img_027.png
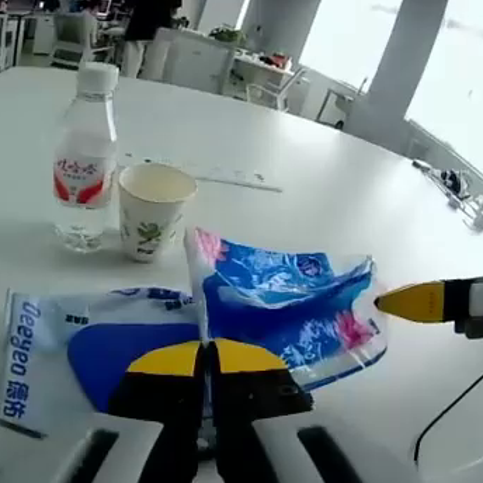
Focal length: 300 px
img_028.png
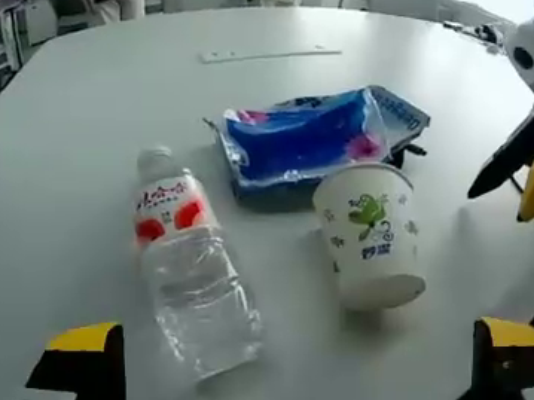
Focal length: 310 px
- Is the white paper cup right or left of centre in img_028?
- Right.
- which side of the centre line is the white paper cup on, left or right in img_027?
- Left.
